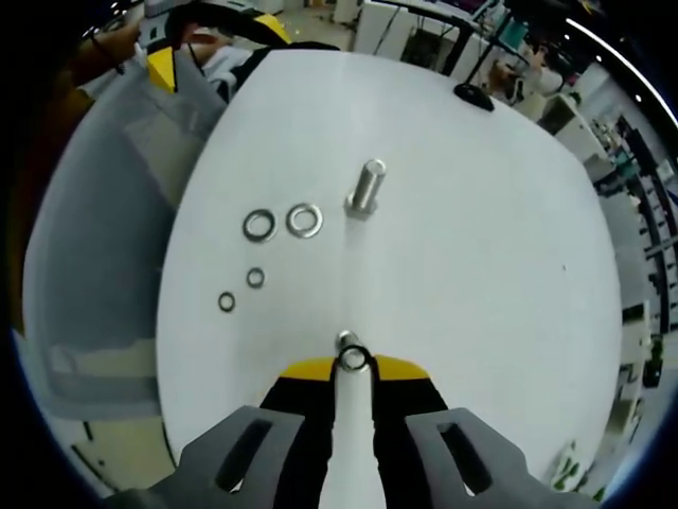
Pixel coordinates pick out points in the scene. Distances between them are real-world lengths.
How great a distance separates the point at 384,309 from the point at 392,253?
5.5 centimetres

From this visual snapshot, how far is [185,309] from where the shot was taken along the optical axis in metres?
0.174

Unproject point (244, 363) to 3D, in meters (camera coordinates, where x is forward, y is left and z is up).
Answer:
(0.170, 0.092, -0.093)

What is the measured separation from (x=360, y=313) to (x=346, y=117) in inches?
10.13

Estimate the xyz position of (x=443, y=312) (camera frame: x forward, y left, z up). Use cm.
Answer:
(20.8, -9.7, -5.4)

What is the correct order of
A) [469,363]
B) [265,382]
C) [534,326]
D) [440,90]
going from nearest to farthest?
[265,382] → [469,363] → [534,326] → [440,90]

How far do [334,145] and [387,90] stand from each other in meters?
0.187

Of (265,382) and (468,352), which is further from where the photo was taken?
(468,352)

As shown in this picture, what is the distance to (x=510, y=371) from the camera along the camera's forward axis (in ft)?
0.648

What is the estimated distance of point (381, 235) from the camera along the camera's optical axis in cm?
22.2

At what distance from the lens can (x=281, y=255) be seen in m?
0.203

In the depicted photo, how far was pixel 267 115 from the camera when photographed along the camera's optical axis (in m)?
0.256

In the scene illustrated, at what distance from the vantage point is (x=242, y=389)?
6.38 inches

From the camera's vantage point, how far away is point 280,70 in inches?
11.77

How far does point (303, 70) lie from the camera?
30.4cm

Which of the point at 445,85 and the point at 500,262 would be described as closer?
the point at 500,262

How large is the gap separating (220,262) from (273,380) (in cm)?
12.0
